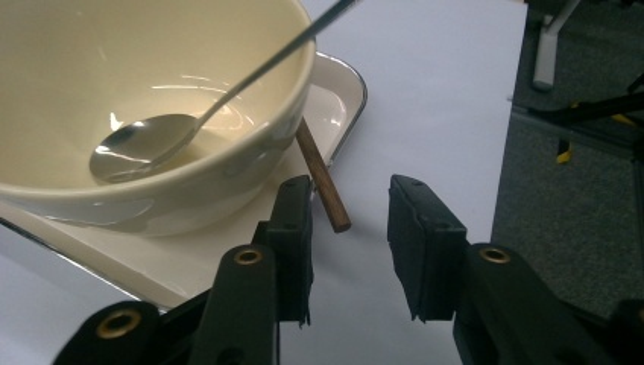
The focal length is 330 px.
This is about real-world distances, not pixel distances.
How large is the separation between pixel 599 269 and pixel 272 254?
1.133 m

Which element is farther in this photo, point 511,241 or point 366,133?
point 511,241

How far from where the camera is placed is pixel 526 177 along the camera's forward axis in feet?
3.393

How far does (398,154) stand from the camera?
17.9cm

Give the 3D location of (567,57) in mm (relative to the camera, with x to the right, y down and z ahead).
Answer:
(1039, -530, 1384)

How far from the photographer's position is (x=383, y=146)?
0.593 ft

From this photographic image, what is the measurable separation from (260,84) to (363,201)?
0.074m

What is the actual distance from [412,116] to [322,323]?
126mm

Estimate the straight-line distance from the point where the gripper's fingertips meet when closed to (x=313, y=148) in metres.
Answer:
0.049

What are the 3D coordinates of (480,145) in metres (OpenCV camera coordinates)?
(0.090, -0.021, 0.186)

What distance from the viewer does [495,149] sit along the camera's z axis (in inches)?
7.25

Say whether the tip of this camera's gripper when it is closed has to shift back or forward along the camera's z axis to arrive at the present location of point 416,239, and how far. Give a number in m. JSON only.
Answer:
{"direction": "back", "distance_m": 0.035}

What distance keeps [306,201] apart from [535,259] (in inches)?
39.74

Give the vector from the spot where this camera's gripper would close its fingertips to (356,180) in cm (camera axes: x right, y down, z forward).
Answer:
(0.9, -0.8, 5.5)

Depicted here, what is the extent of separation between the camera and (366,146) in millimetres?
180

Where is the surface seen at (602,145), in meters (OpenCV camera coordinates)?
(0.949, -0.126, 1.107)

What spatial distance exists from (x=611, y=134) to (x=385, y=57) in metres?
1.296

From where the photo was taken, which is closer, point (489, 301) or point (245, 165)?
point (489, 301)

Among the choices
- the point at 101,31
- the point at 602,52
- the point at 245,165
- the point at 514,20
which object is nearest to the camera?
the point at 245,165

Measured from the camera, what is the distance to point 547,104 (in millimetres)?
1214

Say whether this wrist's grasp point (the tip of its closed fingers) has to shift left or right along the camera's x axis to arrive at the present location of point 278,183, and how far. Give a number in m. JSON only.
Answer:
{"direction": "left", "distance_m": 0.030}

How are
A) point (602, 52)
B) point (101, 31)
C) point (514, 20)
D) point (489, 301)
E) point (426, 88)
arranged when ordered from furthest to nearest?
point (602, 52), point (514, 20), point (426, 88), point (101, 31), point (489, 301)

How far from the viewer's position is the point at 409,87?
0.685 ft

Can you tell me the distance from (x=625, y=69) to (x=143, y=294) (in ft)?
6.198

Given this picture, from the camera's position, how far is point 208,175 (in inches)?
3.47

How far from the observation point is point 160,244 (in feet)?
0.458
